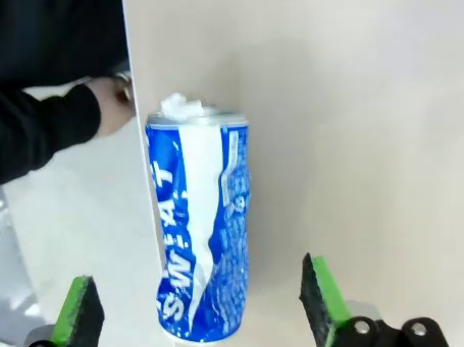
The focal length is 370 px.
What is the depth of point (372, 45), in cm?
16.4
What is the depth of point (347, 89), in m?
0.175
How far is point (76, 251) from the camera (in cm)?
138.4
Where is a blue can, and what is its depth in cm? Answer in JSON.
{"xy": [201, 224], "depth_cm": 16.9}
